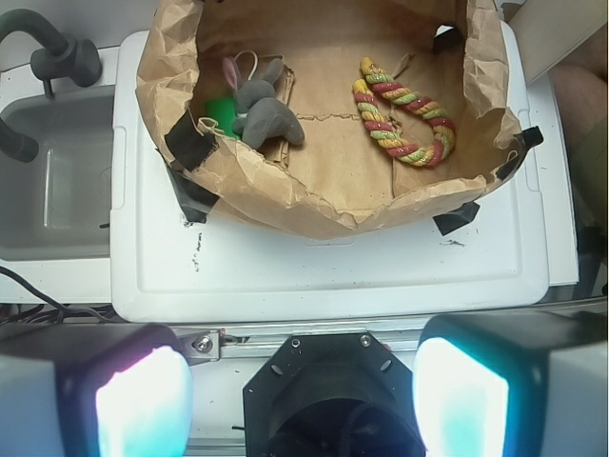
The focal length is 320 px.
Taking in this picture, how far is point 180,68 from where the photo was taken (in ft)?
0.653

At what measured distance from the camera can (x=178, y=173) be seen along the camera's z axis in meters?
0.198

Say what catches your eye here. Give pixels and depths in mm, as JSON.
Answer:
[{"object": "gray sink basin", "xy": [52, 181], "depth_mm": 391}, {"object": "dark faucet", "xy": [57, 57], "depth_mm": 292}]

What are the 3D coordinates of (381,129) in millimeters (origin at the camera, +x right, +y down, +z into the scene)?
(82, -92, 277)

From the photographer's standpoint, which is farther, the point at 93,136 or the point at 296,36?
the point at 93,136

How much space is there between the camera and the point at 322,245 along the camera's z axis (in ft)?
0.937

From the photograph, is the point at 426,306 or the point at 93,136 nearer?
the point at 426,306

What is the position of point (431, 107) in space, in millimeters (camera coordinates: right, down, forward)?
(128, -114, 277)

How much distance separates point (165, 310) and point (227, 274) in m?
0.069

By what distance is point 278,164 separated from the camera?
0.287 m

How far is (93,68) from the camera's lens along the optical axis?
0.322m

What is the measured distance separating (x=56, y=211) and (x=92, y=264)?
5.57 inches

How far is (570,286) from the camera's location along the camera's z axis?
276mm

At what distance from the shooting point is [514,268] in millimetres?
272

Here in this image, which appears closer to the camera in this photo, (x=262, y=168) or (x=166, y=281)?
(x=262, y=168)

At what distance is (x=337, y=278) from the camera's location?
0.282m

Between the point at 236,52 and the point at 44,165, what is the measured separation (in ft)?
0.974

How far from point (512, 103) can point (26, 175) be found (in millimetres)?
555
